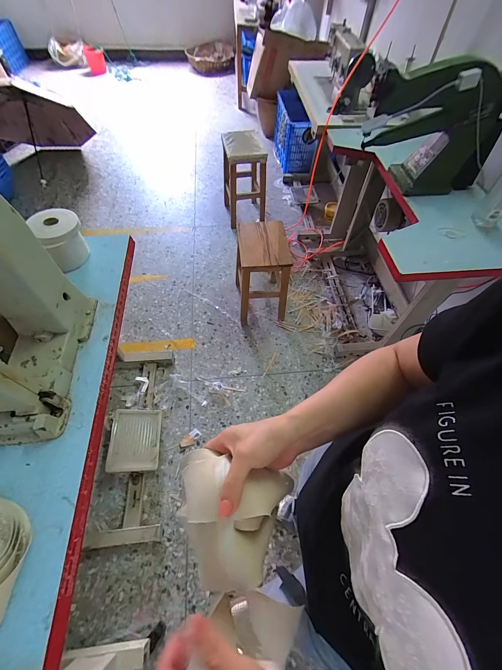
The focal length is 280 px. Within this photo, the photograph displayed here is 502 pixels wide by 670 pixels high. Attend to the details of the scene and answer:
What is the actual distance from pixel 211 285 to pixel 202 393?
73.9 centimetres

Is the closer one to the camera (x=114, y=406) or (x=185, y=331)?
(x=114, y=406)

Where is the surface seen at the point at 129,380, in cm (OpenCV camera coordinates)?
(-64.1, 24.2, 147.0)

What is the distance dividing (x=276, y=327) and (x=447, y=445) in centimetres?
148.6

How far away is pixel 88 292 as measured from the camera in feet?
2.633

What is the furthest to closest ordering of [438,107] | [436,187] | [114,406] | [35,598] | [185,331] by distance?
[185,331] > [114,406] > [436,187] > [438,107] > [35,598]

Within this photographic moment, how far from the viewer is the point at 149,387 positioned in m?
1.404

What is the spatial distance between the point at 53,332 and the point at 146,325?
39.73 inches

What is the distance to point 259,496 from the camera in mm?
306

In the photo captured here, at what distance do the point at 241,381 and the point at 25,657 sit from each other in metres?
1.122

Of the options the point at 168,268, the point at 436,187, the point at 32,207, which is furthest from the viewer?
the point at 32,207

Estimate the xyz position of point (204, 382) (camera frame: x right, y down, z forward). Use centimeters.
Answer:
(-24.3, 24.8, 146.5)

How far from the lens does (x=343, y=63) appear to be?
1.533 metres

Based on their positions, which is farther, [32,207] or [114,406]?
[32,207]

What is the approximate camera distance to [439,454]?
7.64 inches

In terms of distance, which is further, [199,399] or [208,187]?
[208,187]

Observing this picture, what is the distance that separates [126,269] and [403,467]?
0.881m

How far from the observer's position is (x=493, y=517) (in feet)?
0.527

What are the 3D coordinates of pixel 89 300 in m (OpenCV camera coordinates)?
(-0.440, -0.093, 0.758)

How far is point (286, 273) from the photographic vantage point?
4.507ft

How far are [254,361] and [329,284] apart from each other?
2.528ft

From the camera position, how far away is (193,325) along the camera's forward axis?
5.422 feet

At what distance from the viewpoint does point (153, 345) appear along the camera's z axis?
1.561 metres
